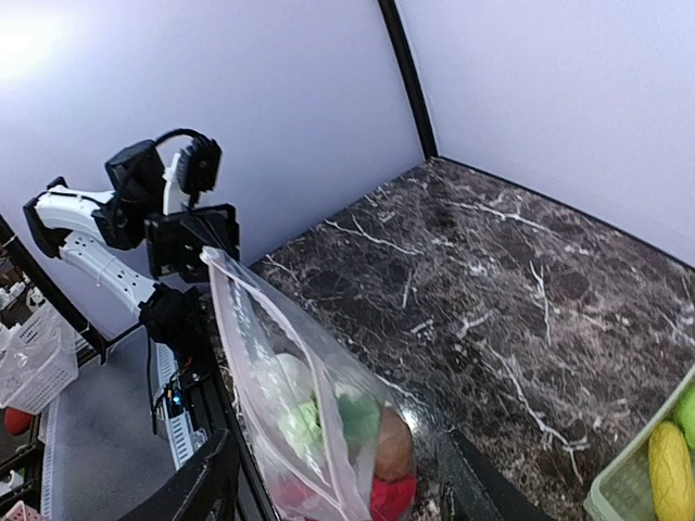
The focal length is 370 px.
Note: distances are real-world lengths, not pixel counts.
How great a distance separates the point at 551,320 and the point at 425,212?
37.7 centimetres

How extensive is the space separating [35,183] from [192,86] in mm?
389

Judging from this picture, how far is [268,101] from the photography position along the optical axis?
0.75 metres

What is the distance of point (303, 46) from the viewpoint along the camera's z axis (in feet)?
2.40

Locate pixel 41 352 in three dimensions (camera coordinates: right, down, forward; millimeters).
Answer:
(-693, 213, 662)

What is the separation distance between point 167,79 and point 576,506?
0.93 m

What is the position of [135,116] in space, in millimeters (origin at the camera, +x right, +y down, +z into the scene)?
(-407, -290, 633)

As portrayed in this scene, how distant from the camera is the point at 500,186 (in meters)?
0.75

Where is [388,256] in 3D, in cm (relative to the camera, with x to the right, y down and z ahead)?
(9.6, -0.9, 70.2)

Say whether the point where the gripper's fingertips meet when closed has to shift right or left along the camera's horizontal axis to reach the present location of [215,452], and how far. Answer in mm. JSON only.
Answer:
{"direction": "left", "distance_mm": 30}

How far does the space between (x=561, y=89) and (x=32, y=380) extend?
1.25 m

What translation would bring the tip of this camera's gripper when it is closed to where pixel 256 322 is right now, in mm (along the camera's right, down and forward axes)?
(-59, -7, 169)

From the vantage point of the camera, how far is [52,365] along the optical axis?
2.179 feet

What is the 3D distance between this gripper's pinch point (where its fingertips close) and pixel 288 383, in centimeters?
14.2

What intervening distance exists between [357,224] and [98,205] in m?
0.54

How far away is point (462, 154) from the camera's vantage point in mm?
897

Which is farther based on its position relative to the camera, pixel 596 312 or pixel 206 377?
pixel 206 377

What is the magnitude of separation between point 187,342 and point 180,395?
102 mm

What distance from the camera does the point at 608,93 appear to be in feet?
1.46

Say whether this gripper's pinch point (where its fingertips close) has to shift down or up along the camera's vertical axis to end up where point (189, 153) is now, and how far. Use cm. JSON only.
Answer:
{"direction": "up", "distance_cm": 14.7}

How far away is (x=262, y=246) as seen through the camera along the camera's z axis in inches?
34.99

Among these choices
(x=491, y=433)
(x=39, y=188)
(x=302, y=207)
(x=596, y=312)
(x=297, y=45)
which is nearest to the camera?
(x=491, y=433)

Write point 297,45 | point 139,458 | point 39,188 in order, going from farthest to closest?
point 297,45
point 39,188
point 139,458

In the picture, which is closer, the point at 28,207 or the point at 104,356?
the point at 28,207

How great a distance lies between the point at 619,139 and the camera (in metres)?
0.47

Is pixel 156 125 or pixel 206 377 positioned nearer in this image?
pixel 206 377

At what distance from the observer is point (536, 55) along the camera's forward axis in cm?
52.6
